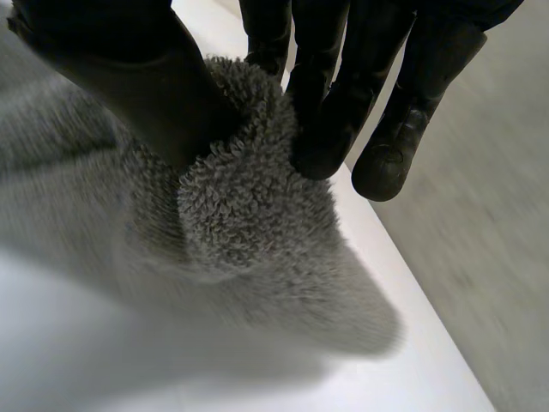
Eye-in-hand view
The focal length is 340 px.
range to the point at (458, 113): 610 millimeters.
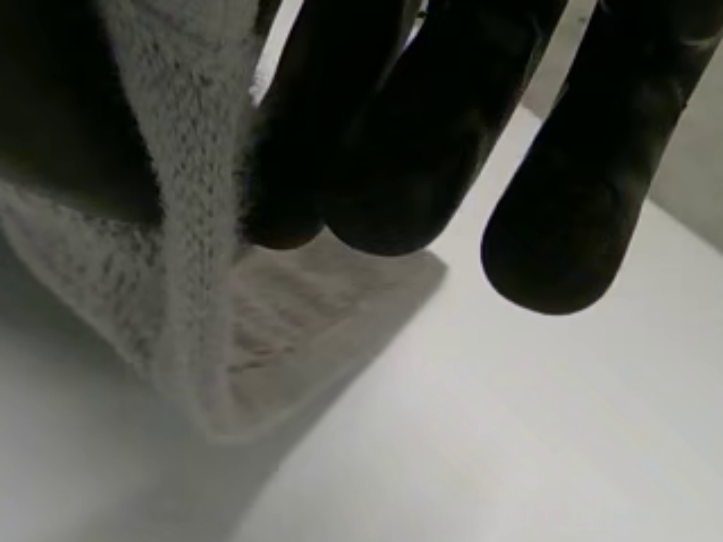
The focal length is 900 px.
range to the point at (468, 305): 426 millimeters.
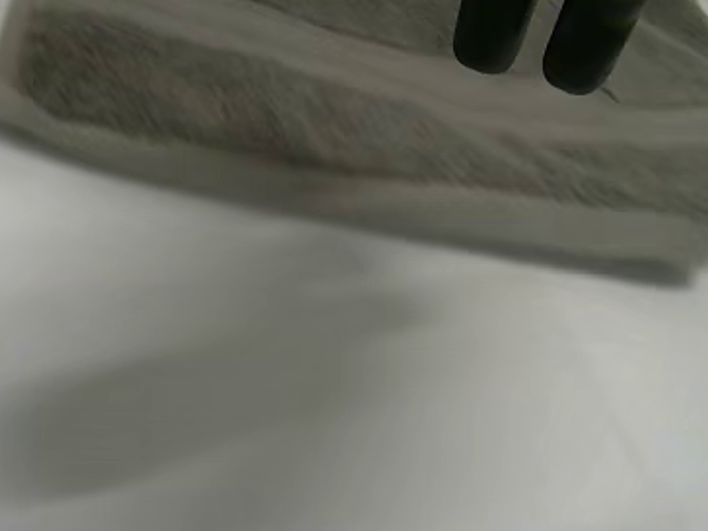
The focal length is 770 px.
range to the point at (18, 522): 166 millimeters.
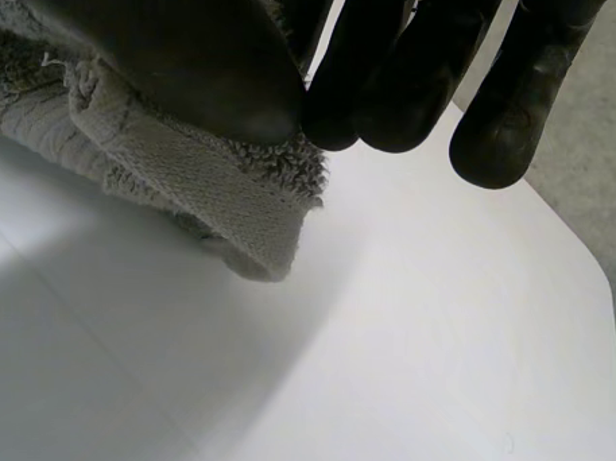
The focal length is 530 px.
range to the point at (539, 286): 460 millimeters.
